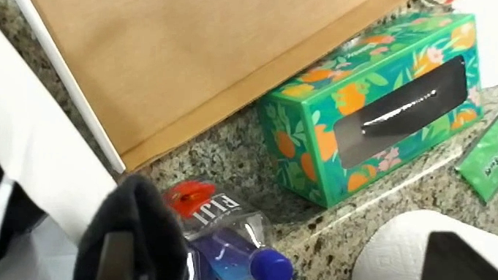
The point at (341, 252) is 0.0 centimeters above the work surface.
